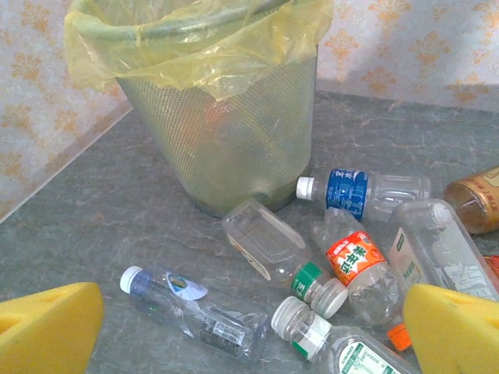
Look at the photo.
(1) To make the centring error on the blue-labelled bottle near (362, 192) worse, should the camera be rotated right or left?
Solution: Left.
(2) Which side of the photo is the blue-labelled bottle near (362, 192) on, right or left?
Solution: Right.
(3) If a plan requires the green-and-white labelled bottle near (335, 347) to be right of the gripper in the camera view, is that requirement met?
Solution: Yes.
(4) Which way, right or left, should a helper shove the green-and-white labelled bottle near (335, 347), as seen by the camera, so the gap between it and the gripper grows?
Solution: Right.
(5) A scanner reads this picture one horizontal line at a time, beginning with the top line. Which of the green-and-white labelled bottle near (335, 347) or the blue-labelled bottle near (362, 192) does it reach first?
Solution: The blue-labelled bottle.
